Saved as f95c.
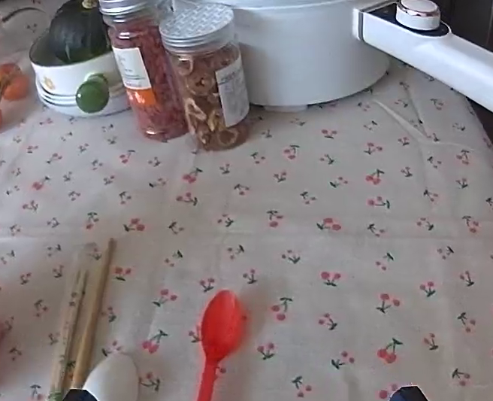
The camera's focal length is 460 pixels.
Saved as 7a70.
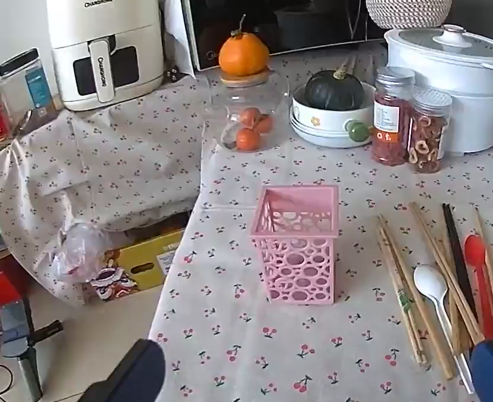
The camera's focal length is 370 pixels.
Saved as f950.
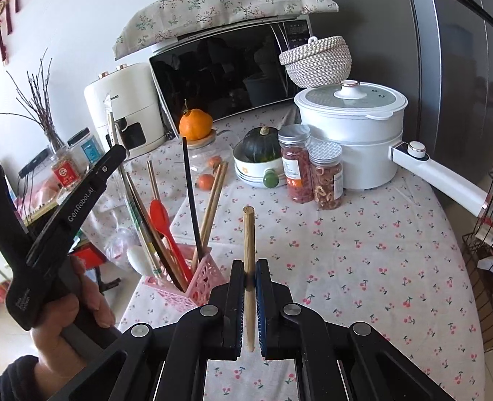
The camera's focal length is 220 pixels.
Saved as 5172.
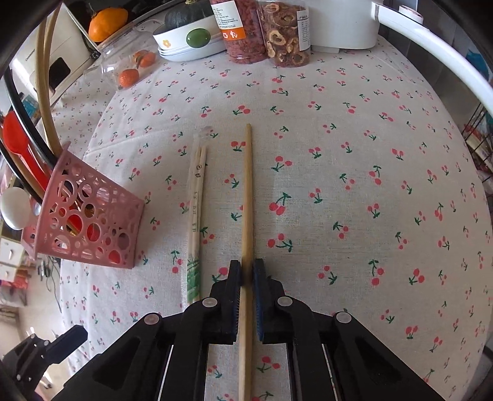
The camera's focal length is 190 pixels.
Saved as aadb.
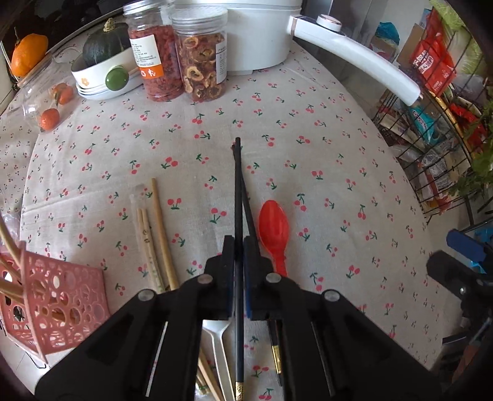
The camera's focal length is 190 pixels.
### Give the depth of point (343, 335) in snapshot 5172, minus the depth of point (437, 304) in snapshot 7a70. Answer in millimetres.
-266 millimetres

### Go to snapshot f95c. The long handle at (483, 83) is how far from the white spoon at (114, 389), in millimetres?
about 318 millimetres

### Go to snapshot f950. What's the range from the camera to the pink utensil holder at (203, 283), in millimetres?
about 272 millimetres

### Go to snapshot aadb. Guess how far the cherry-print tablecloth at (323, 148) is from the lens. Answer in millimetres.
about 203 millimetres

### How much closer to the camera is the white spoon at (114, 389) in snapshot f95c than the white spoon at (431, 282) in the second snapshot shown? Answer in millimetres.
71 millimetres

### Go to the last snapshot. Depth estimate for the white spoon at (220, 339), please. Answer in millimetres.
about 123 millimetres

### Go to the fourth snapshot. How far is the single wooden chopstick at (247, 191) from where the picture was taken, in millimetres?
about 142 millimetres

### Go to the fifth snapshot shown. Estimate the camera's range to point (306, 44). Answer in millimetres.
about 349 millimetres

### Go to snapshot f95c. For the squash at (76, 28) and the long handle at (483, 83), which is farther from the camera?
the squash

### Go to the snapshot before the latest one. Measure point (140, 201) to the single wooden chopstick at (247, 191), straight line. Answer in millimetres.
about 101 millimetres

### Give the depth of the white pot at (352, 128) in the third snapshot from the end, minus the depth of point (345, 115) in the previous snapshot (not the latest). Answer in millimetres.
183 millimetres

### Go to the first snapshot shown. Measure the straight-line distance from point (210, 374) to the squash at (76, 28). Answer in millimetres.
about 360 millimetres

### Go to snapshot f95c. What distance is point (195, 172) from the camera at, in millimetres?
about 391 millimetres

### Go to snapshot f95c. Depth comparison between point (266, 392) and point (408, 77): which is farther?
point (408, 77)

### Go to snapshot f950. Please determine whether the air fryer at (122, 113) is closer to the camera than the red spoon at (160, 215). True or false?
false

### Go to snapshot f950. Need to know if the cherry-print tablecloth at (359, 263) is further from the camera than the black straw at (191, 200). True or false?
true

